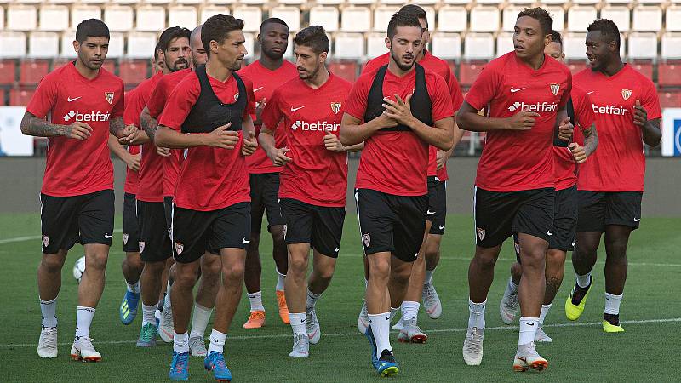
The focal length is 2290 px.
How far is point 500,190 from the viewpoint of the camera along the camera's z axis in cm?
1429

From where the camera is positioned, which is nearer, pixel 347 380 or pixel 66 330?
pixel 347 380

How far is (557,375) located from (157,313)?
4708 mm

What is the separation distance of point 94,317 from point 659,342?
16.9 ft

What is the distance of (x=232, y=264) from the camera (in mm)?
13250

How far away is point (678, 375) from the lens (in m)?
13.4

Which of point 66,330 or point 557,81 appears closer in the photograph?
point 557,81

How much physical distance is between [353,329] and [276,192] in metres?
1.40

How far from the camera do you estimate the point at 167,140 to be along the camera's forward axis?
13.2 m

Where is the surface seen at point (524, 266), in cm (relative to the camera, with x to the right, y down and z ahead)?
(112, 46, 1393)

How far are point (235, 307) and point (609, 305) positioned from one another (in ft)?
15.3

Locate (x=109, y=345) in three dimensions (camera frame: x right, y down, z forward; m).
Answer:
(-1.62, 1.08, 16.05)

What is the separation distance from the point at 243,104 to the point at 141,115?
71.4 inches

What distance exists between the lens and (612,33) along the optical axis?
57.0ft

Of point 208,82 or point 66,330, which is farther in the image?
point 66,330

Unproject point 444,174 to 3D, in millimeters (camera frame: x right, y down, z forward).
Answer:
(843, -134, 18484)

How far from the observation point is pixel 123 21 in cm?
4978

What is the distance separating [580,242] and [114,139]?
4011 mm

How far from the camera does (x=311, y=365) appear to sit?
47.1ft

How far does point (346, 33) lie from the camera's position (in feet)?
152

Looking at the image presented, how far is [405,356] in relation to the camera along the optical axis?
49.3ft
